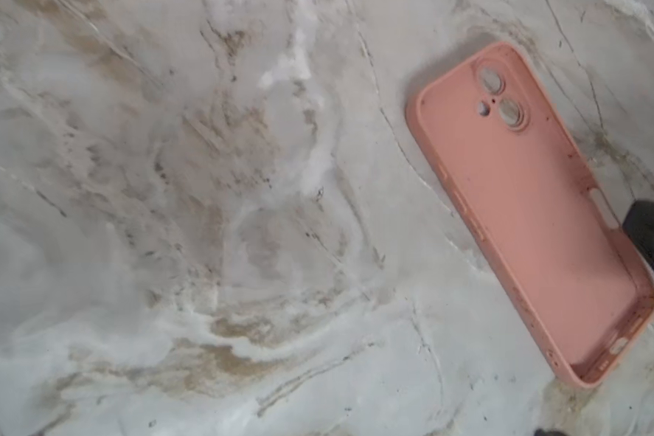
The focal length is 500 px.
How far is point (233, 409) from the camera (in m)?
0.18
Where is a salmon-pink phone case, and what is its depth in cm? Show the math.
Position in the image: (512, 170)
Edges: (452, 69), (622, 354)
Apparent span = √((622 − 452)² + (354 − 69)²) = 332 px
Actual span ≈ 15.4 cm
Distance from the camera = focal length × actual span ÷ apparent span = 500 × 15.4 ÷ 332 = 23.2 cm
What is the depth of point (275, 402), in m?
0.18
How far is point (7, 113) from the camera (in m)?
0.18
